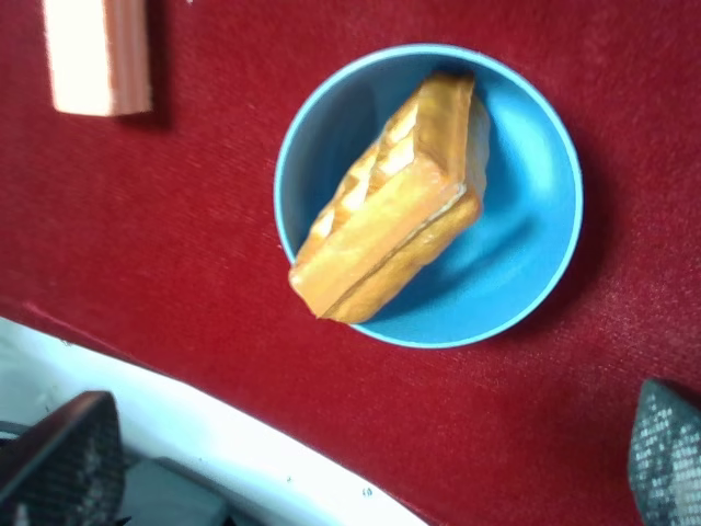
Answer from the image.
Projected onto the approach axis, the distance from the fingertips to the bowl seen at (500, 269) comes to 16.2 cm.
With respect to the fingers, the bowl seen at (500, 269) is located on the right.
